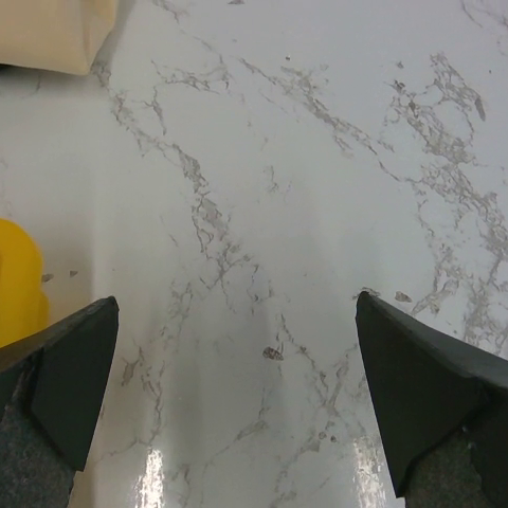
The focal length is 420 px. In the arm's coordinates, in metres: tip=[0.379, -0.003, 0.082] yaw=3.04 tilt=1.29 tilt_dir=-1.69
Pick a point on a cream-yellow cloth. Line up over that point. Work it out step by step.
Cream-yellow cloth: at (40, 34)
Where the gripper would land: (230, 345)
Error right in the picture ≈ -0.102 m
Error up in the picture ≈ 0.152 m
Picture right, in the arm's axes = (cos(yaw), sin(yaw)) = (cos(3.04), sin(3.04)) = (-0.995, 0.101)
Picture up, in the arm's axes = (-sin(yaw), cos(yaw)) = (-0.101, -0.995)
Move = error right × picture right + error up × picture up = -0.102 × (-0.995, 0.101) + 0.152 × (-0.101, -0.995) = (0.086, -0.162) m
Target = tip + move = (0.379, -0.003) + (0.086, -0.162) = (0.465, -0.165) m
Length of the move = √(0.086² + (-0.162)²) = 0.183 m
Lined up to begin with (within 0.02 m)? 0.183 ≥ 0.02, so no
